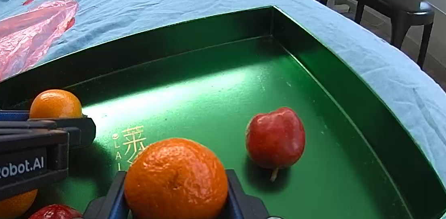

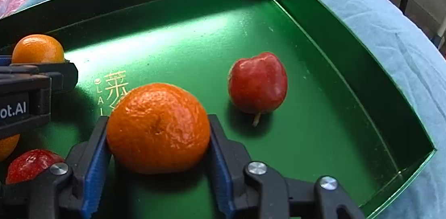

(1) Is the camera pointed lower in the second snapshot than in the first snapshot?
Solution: yes
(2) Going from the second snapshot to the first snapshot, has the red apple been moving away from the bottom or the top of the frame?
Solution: the top
